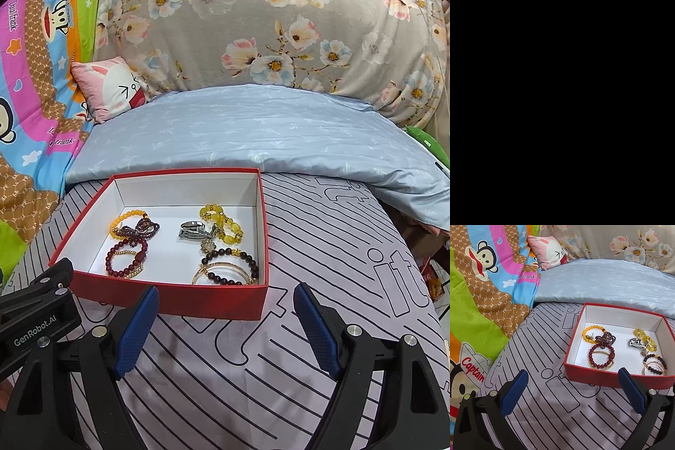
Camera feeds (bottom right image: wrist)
<question>Quick one: depth of the spot at pixel (622, 360), in centimetres?</question>
<answer>Close to 21.3 centimeters.</answer>
<question>the camera and the spot at pixel (524, 318) more than 90 centimeters apart?</question>
<answer>No</answer>
<question>Which one is more in the foreground, the spot at pixel (557, 380) or the spot at pixel (599, 295)?</question>
<answer>It looks like the spot at pixel (557, 380) is nearer.</answer>
<question>How far off is the spot at pixel (557, 380) from the spot at pixel (524, 318), in centimetres?</question>
<answer>approx 28.0 centimeters</answer>
<question>How far back from the lens is the spot at pixel (566, 291), in centimetres?</question>
<answer>Around 40.3 centimeters.</answer>
<question>Does the camera see the spot at pixel (613, 296) at a greater distance than the spot at pixel (586, 371)?</question>
<answer>Yes</answer>
<question>I'd like to know the distance between the spot at pixel (613, 296) and the spot at pixel (586, 371). I need it in centimetres.</question>
<answer>Roughly 30.9 centimeters.</answer>
